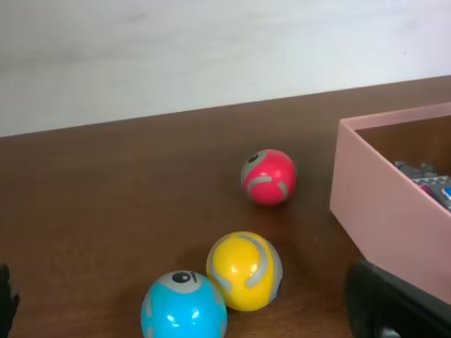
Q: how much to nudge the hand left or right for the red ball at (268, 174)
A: right: 0.086 m
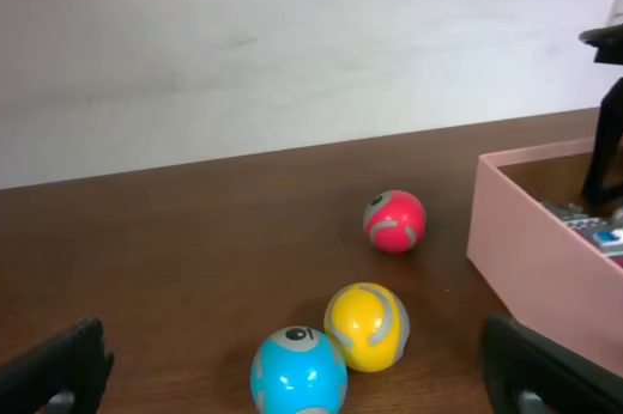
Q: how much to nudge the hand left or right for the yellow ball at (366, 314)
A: right: 0.044 m
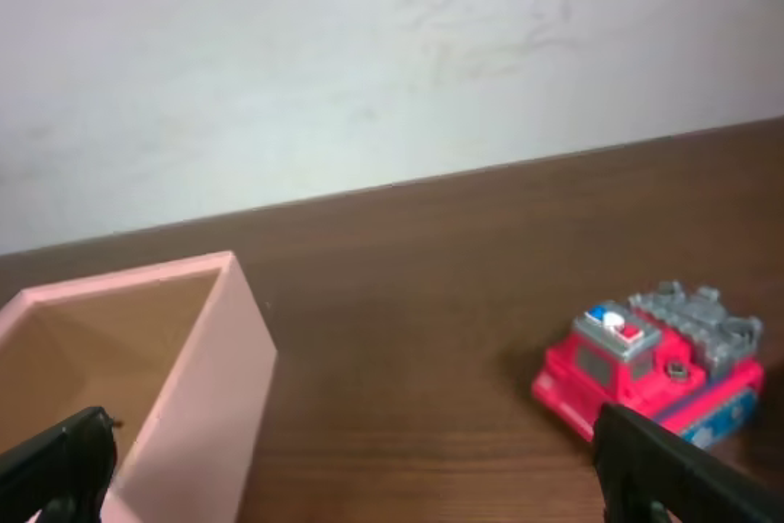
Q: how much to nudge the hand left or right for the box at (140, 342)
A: left: 0.170 m
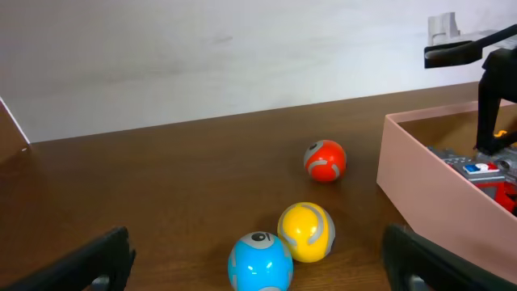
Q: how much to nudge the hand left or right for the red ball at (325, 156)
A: right: 0.088 m
